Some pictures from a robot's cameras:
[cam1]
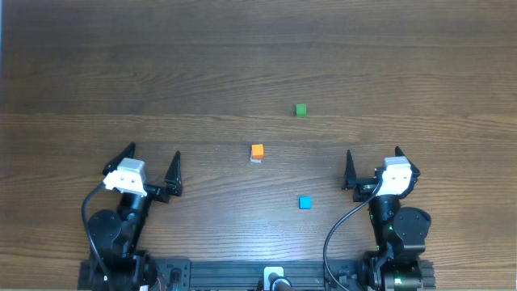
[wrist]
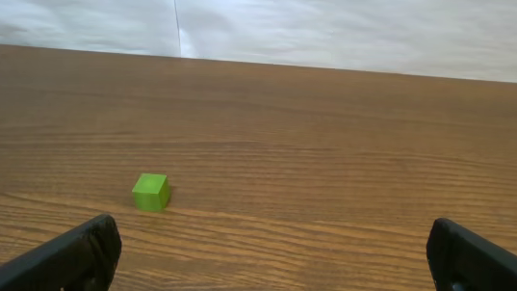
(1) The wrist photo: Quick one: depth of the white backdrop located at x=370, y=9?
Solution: 55.7 cm
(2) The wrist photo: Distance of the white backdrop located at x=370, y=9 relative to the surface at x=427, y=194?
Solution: 36.5 cm
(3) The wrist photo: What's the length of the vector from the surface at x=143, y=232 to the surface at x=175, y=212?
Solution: 3.6 cm
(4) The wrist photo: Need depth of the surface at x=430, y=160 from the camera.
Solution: 40.3 cm
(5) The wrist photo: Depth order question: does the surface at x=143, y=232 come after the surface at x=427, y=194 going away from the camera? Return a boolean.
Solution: False
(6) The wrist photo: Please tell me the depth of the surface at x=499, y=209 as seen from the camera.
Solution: 33.7 cm
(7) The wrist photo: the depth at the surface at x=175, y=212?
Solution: 32.7 cm
